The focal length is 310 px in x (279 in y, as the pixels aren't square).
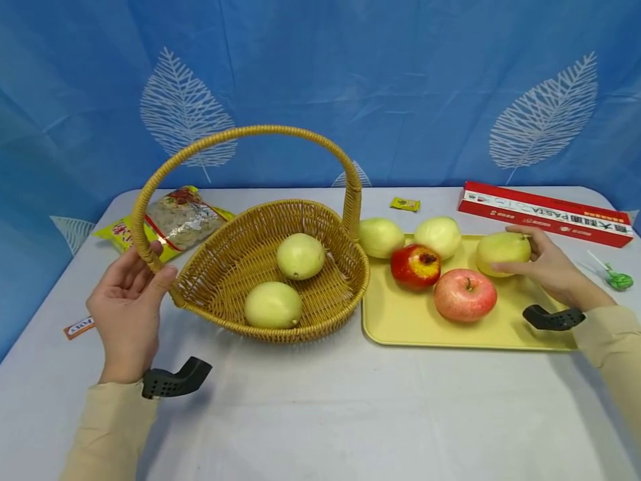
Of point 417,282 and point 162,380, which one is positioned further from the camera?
point 417,282

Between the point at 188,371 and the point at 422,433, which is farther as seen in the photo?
the point at 422,433

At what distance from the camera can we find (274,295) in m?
0.406

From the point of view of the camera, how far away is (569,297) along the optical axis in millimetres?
386

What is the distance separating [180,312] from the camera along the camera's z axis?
18.97 inches

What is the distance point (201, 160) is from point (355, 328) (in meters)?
0.448

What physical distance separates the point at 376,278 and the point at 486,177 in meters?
0.362

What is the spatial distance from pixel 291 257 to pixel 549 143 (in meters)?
0.541

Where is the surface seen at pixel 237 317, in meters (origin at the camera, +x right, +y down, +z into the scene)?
(-0.120, 0.125, 0.458)

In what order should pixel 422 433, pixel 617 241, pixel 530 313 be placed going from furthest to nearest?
pixel 617 241, pixel 530 313, pixel 422 433

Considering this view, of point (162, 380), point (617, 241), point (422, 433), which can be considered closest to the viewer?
point (162, 380)

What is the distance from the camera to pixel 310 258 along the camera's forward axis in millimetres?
456

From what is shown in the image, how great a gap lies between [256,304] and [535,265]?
37.5 centimetres

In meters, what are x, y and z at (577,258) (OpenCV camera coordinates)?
(0.435, 0.033, 0.517)

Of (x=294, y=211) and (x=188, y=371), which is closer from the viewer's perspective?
(x=188, y=371)

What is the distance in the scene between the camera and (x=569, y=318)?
0.377 metres

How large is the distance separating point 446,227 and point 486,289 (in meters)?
0.124

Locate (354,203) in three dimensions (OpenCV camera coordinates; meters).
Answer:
(0.043, -0.053, 0.395)

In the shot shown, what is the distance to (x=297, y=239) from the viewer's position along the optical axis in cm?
46.9

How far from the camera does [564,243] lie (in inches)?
21.13

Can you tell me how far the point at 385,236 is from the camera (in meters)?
0.481

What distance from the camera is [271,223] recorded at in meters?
0.548

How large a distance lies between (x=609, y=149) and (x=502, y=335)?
1.540 feet
